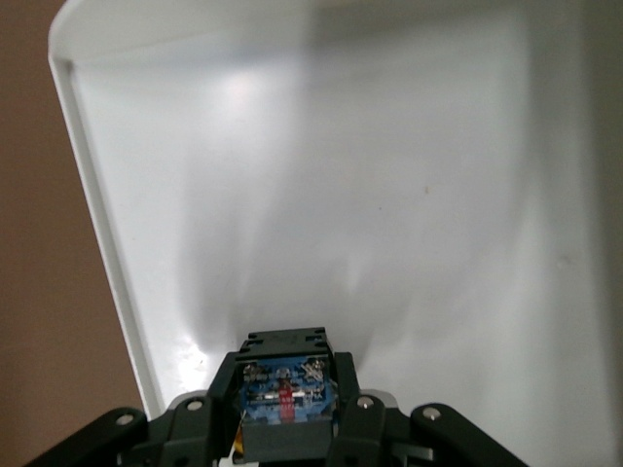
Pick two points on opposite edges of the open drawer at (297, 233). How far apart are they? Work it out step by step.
Real size ≈ 23.4 cm
Opposite edges: (96, 233), (593, 233)
Size in pixels = 593 - 96 = 497 px
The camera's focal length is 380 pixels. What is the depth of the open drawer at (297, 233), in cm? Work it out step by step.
Depth = focal length * real size / size in pixels = 380 * 23.4 / 497 = 17.9 cm
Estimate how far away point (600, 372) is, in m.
0.19
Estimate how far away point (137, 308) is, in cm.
18.4
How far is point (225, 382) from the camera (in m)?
0.13
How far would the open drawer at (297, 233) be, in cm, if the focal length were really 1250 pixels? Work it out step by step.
Depth = focal length * real size / size in pixels = 1250 * 23.4 / 497 = 58.9 cm
